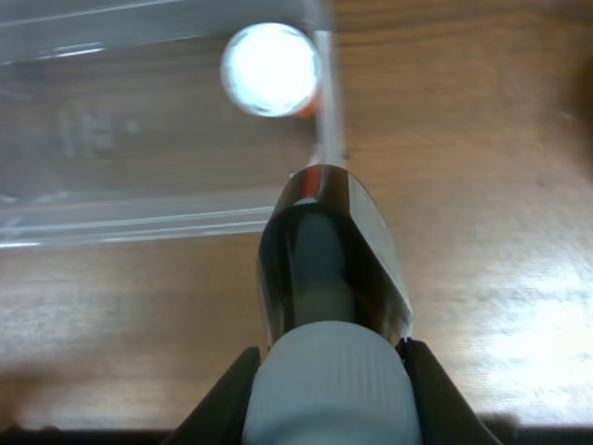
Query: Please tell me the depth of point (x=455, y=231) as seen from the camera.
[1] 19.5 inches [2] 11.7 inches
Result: 2
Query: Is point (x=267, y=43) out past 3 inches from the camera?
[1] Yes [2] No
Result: 1
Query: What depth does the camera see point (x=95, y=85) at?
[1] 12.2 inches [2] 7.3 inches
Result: 1
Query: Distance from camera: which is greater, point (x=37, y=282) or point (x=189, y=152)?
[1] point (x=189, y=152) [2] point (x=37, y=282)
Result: 2
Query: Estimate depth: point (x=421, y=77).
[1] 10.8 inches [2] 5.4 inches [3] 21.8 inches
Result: 1
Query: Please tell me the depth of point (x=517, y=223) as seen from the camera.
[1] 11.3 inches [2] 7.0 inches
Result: 1
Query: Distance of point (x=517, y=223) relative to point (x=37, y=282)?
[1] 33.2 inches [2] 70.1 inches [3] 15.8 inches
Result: 3
